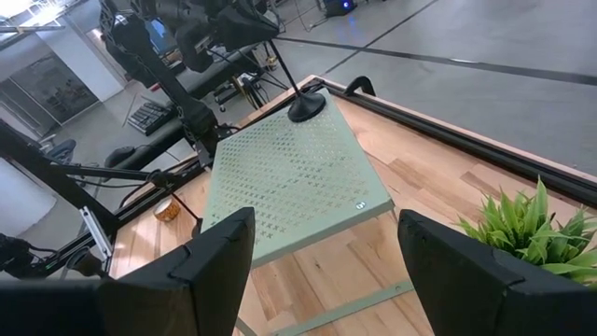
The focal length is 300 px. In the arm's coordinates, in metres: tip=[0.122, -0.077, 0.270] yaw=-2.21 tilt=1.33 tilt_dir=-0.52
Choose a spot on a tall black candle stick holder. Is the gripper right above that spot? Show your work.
Tall black candle stick holder: at (306, 105)
Where the gripper would land: below the image
Offset right in the image ≈ -0.055 m
Offset up in the image ≈ 0.386 m
Image right, in the arm's axes = (cos(yaw), sin(yaw)) = (cos(-2.21), sin(-2.21)) = (-0.597, -0.803)
Image up, in the arm's axes = (-sin(yaw), cos(yaw)) = (0.803, -0.597)
Move = offset right × image right + offset up × image up = -0.055 × (-0.597, -0.803) + 0.386 × (0.803, -0.597) = (0.343, -0.186) m
Goal = tip + move = (0.122, -0.077) + (0.343, -0.186) = (0.465, -0.263) m
Distance to move = √(0.343² + (-0.186)²) = 0.390 m
Lined up (within 0.02 m)? 0.390 ≥ 0.02, so no
